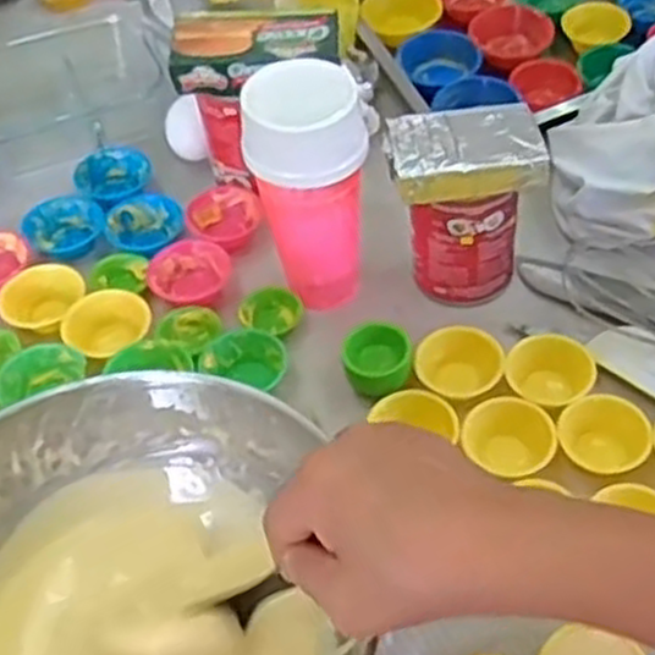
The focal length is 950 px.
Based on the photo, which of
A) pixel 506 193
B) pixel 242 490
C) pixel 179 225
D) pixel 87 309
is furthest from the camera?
pixel 179 225

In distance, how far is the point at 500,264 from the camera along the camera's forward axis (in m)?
0.658

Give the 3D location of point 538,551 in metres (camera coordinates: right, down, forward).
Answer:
(0.077, 0.082, 0.338)

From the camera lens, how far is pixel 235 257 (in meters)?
0.714

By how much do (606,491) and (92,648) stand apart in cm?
28.8

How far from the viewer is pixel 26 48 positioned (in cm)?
82.8

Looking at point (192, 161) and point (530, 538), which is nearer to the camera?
point (530, 538)

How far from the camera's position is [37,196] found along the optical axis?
783mm

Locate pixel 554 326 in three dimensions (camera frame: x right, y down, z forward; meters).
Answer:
(0.158, 0.000, 0.650)

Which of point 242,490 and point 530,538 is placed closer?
point 530,538

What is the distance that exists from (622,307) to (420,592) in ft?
1.097

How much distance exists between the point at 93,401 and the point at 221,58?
0.272m

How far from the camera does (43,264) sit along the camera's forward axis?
2.264ft

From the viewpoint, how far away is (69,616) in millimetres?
478

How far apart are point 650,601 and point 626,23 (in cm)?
62.7

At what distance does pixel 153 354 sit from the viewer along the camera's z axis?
0.639 meters

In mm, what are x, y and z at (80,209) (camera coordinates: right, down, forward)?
(-184, -88, 747)

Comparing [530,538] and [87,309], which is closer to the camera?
[530,538]

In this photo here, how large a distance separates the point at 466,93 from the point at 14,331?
1.265ft

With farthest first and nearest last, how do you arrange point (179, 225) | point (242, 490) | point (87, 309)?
point (179, 225) → point (87, 309) → point (242, 490)

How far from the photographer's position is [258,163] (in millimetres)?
588

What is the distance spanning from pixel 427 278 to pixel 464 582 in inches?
13.77

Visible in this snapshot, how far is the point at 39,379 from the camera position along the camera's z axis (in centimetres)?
65.3
